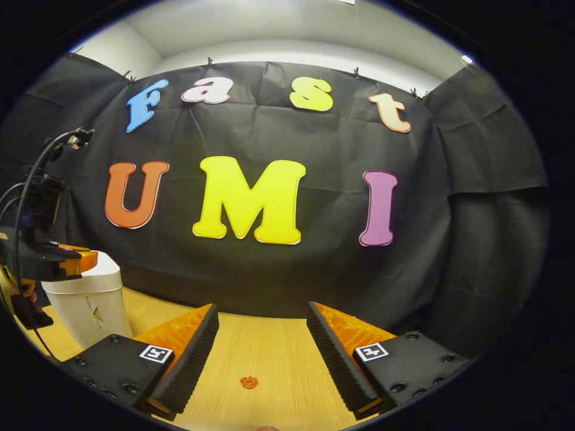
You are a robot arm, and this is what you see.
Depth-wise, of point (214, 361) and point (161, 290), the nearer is point (214, 361).
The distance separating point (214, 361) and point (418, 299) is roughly 86.9 centimetres.
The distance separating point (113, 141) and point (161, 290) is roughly 83.8 centimetres.
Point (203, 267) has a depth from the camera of 58.7 centimetres.
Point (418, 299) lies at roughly 66.6 centimetres from the camera.
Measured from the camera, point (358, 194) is 63.7 centimetres away.
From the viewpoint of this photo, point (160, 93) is 62.9 centimetres away.
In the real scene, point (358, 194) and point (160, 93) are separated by 107.7 centimetres, point to point.
